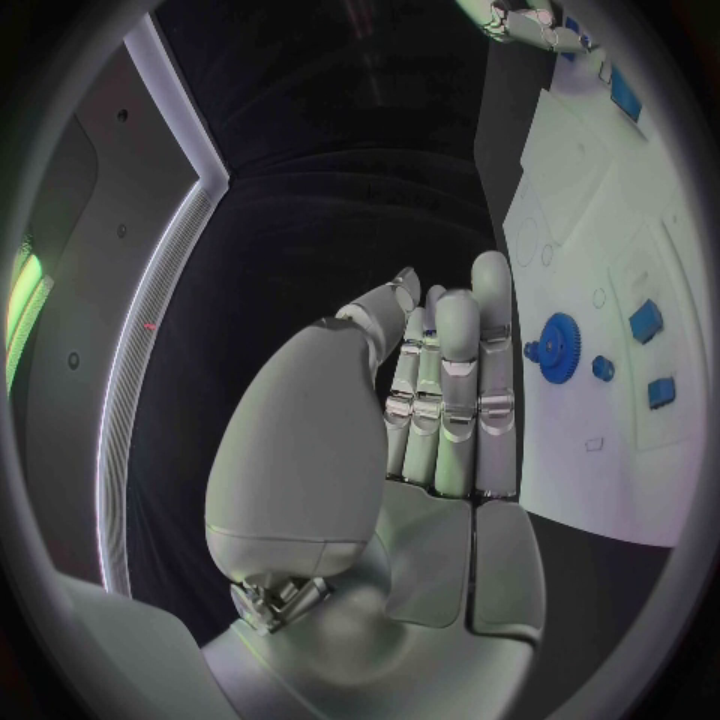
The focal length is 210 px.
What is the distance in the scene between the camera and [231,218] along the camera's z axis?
1010 mm

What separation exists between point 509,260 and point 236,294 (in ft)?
3.157

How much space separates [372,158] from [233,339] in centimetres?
95.6

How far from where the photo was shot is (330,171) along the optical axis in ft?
2.885

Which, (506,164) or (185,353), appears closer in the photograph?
(506,164)

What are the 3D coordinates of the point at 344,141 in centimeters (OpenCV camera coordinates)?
(-10.3, -98.4, 88.5)

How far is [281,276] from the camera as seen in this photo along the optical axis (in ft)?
2.432

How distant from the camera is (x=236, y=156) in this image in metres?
1.151

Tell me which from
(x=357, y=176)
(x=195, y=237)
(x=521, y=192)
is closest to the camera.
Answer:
(x=521, y=192)

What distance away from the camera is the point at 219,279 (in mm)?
849

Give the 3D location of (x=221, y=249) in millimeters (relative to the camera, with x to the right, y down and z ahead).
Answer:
(-809, -507, 931)

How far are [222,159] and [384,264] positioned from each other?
6.036 ft

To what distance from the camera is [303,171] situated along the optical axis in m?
0.945

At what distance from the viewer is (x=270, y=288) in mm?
737

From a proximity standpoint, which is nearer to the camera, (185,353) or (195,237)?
(185,353)

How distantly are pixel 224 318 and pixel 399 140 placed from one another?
109.6cm

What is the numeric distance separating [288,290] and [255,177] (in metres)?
1.026

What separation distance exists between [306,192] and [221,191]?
1041 millimetres

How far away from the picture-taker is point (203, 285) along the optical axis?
0.881m

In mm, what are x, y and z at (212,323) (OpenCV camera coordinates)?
(-692, -137, 777)

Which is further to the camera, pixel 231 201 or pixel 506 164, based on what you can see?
pixel 231 201

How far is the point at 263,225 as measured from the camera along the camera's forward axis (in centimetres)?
87.7

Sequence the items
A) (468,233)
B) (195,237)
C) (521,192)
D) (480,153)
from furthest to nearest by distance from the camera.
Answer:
(195,237) > (468,233) > (480,153) > (521,192)
